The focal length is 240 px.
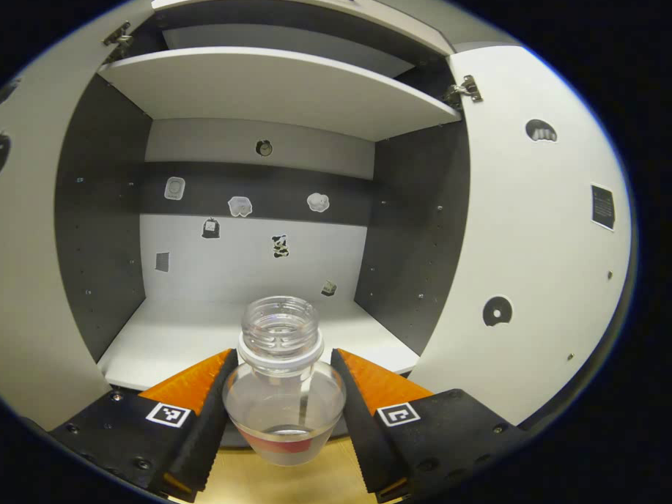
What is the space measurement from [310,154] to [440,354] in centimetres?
44.9

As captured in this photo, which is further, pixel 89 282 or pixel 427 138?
pixel 427 138

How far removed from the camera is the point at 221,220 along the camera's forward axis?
397 millimetres

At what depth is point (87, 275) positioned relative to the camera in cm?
15.6

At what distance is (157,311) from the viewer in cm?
33.2

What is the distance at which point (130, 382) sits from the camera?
152 mm

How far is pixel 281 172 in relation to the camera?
41.3cm

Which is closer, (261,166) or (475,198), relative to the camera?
(475,198)

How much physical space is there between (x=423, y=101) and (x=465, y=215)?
0.186 meters

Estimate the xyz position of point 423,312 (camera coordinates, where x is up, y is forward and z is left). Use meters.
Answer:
(-0.105, 0.341, -0.142)

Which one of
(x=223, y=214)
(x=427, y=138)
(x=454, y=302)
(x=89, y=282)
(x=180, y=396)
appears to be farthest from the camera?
(x=223, y=214)

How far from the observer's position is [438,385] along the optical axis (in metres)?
0.262

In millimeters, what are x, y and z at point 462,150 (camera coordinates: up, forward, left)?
(160, 273, -191)

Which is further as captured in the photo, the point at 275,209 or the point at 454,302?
the point at 275,209

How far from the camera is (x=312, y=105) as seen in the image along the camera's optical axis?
309 millimetres

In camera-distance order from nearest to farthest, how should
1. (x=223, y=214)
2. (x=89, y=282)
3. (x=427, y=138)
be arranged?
(x=89, y=282) < (x=427, y=138) < (x=223, y=214)

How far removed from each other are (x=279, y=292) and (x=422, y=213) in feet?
1.096

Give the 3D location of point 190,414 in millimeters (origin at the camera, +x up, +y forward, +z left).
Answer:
(-72, 55, 50)

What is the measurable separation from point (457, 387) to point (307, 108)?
520 mm

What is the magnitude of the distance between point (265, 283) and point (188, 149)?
1.138ft

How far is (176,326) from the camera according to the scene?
310 millimetres

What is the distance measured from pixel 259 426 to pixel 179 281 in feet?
1.414

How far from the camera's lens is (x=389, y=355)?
339 mm
